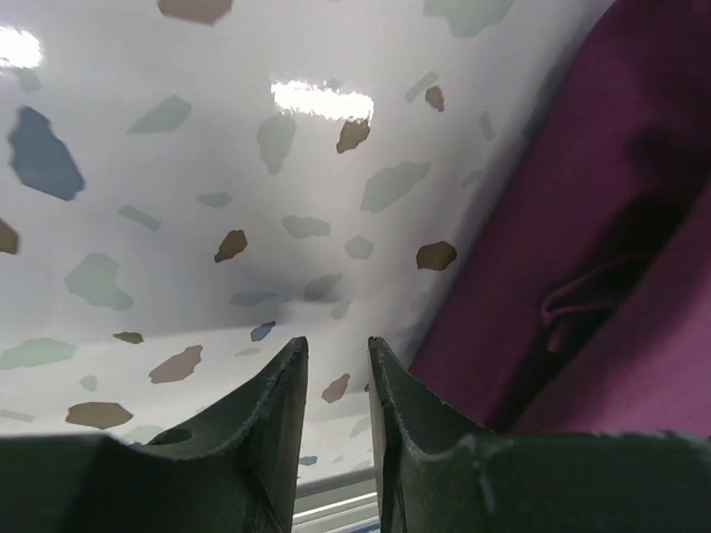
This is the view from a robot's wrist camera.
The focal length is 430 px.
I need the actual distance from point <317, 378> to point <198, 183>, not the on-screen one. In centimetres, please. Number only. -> 11
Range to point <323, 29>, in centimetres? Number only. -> 10
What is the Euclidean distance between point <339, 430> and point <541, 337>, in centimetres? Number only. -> 14
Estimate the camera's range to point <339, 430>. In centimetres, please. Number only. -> 23
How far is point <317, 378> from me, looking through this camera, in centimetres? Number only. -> 19
